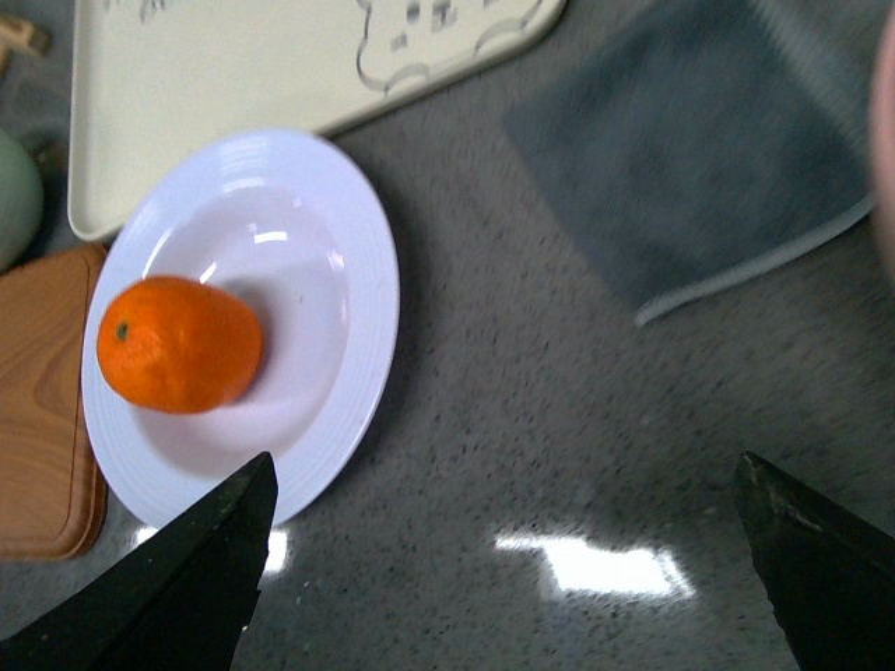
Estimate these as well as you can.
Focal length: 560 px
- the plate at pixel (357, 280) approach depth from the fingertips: 7 inches.
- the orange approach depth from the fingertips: 6 inches.
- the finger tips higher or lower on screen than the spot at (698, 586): Higher.
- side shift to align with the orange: 5 inches to the left.
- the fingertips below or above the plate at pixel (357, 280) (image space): Below.
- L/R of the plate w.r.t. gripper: Left.
